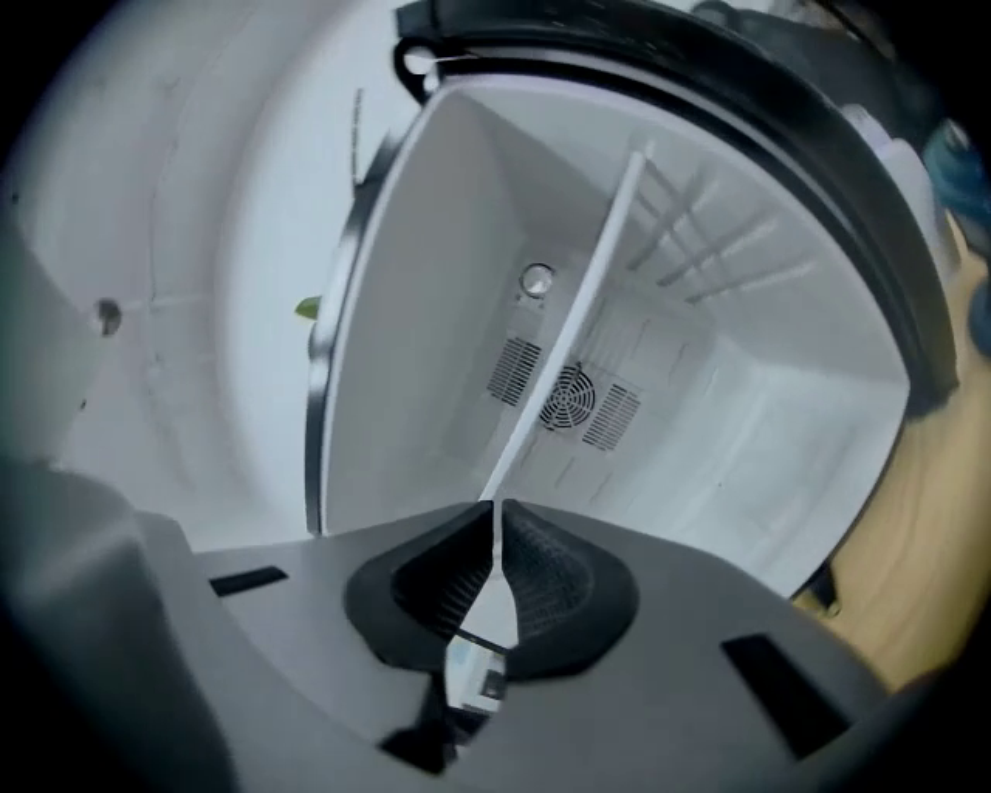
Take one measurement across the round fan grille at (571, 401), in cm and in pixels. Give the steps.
Real size: about 8.0 cm
Endpoints: (559, 427), (584, 374)
Size in the image = sqrt((584 - 559)^2 + (427 - 374)^2) = 59 px
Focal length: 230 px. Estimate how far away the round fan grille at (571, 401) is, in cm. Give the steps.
Distance = focal length * real size / size in the image = 230 * 8.0 / 59 = 31.2 cm
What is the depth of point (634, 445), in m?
0.299
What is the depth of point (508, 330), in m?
0.283
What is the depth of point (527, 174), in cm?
13.8
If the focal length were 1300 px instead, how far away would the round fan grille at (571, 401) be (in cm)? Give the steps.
Distance = focal length * real size / size in the image = 1300 * 8.0 / 59 = 176.3 cm
